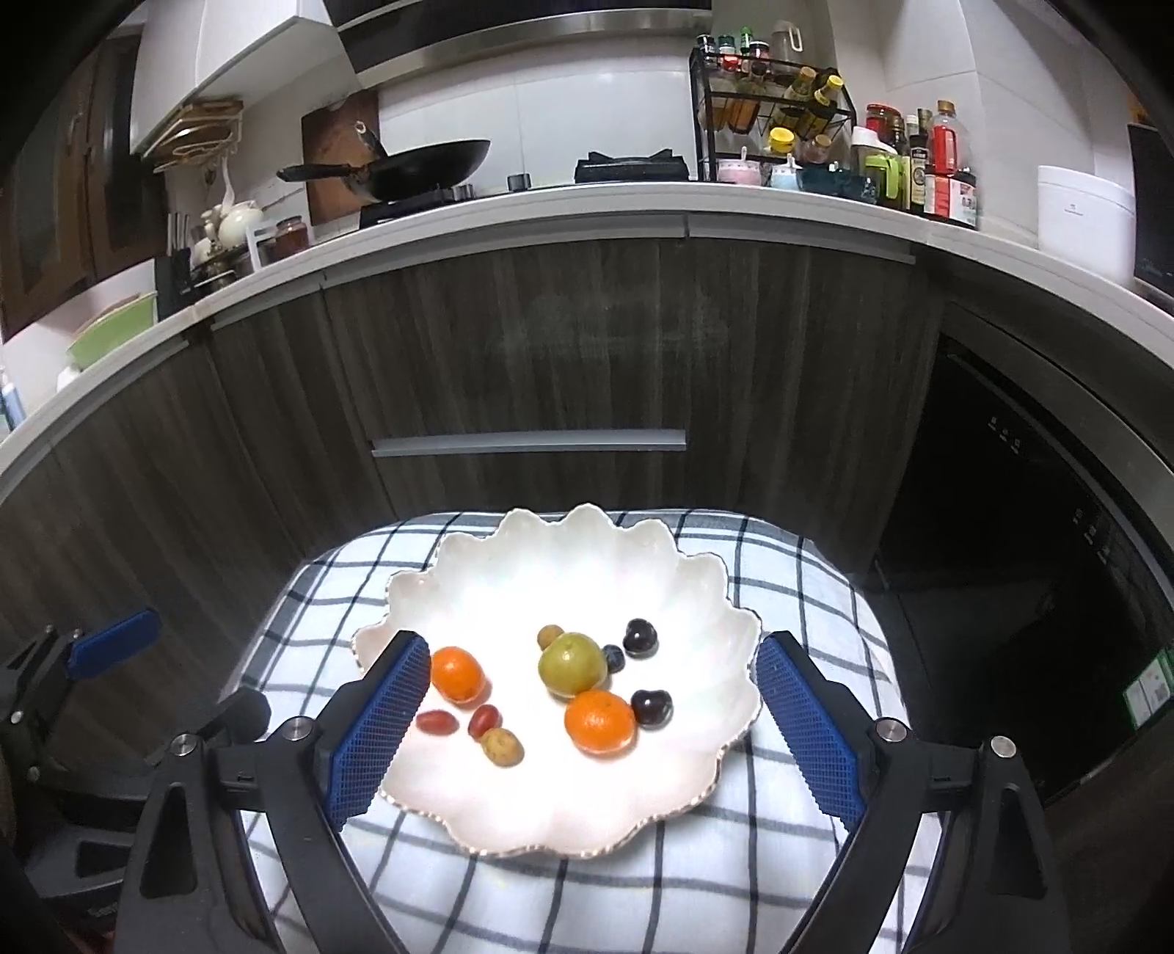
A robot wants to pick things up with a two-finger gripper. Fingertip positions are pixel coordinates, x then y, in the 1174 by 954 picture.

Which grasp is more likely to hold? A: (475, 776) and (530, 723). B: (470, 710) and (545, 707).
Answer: A

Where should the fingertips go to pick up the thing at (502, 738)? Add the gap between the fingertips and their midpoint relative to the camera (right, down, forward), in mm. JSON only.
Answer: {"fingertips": [[479, 771], [532, 734]], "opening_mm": 46, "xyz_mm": [-60, 169, 276]}

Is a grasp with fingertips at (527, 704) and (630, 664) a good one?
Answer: Yes

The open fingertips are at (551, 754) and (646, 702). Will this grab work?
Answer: Yes

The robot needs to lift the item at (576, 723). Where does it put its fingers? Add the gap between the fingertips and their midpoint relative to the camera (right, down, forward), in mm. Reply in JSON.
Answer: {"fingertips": [[549, 719], [627, 685]], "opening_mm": 60, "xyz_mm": [-3, 135, 293]}

